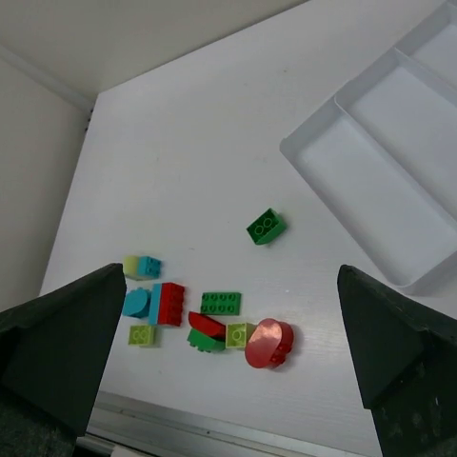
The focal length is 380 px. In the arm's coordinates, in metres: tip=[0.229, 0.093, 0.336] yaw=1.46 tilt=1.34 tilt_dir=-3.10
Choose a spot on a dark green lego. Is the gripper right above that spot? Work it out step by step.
Dark green lego: at (265, 230)
Where the gripper would land: (408, 349)
Error right in the picture ~ -0.158 m
Error up in the picture ~ 0.166 m
Picture right, in the arm's axes = (cos(yaw), sin(yaw)) = (cos(1.46), sin(1.46)) = (0.111, 0.994)
Picture up, in the arm's axes = (-sin(yaw), cos(yaw)) = (-0.994, 0.111)
Move = error right * picture right + error up * picture up = -0.158 * (0.111, 0.994) + 0.166 * (-0.994, 0.111) = (-0.183, -0.139) m
Goal = tip + move = (0.229, 0.093) + (-0.183, -0.139) = (0.046, -0.046) m
Length of the move = sqrt((-0.183)**2 + (-0.139)**2) = 0.230 m
Lined up (within 0.02 m)? 0.230 >= 0.02, so no
